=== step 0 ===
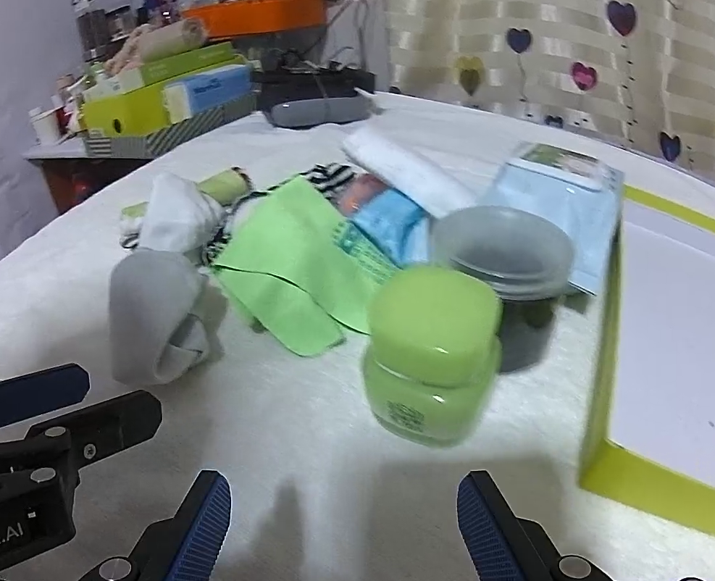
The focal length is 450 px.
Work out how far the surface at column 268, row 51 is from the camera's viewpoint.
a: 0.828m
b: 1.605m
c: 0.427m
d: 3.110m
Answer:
a
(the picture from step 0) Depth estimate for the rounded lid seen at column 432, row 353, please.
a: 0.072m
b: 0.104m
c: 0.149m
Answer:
c
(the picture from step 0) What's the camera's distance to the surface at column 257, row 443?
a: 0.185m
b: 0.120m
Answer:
a
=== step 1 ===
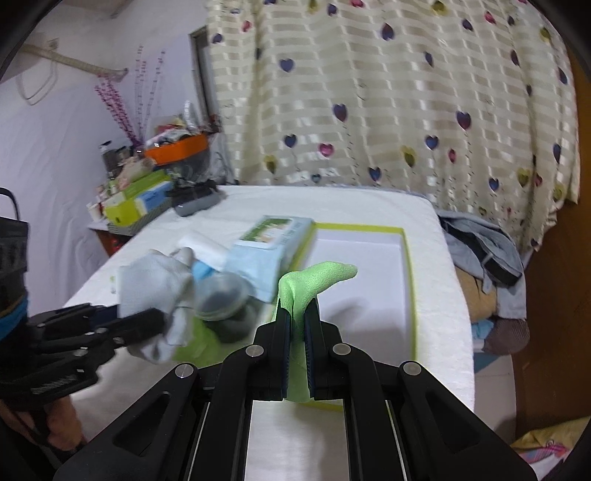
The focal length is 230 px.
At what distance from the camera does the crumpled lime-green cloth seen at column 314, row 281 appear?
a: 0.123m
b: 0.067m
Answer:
a
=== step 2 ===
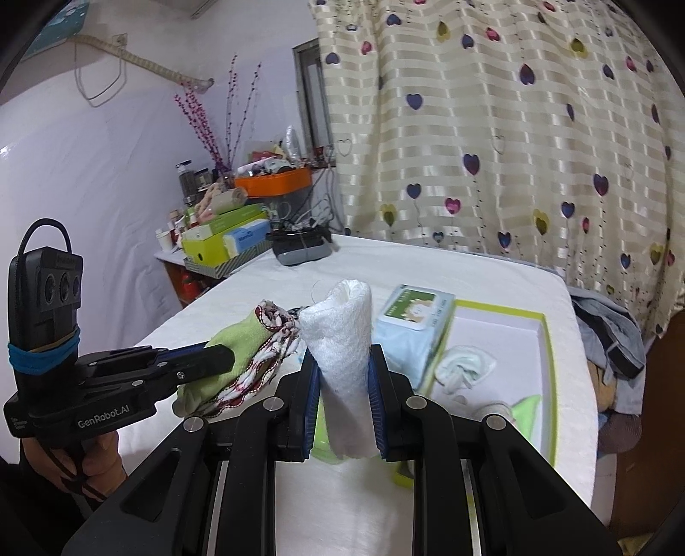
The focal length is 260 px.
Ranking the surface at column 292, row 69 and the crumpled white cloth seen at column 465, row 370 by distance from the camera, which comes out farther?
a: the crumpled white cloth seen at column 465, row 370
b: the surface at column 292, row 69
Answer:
b
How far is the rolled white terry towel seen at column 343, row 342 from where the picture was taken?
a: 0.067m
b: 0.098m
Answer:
b
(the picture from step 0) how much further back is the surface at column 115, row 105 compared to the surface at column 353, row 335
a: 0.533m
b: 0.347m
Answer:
b
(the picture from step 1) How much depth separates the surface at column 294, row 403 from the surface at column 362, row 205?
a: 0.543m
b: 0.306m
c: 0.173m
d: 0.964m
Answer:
b
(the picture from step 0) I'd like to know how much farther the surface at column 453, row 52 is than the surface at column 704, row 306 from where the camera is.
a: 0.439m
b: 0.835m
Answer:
a
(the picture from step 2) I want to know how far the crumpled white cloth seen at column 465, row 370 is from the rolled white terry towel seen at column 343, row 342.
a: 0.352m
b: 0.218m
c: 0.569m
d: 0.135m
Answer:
b
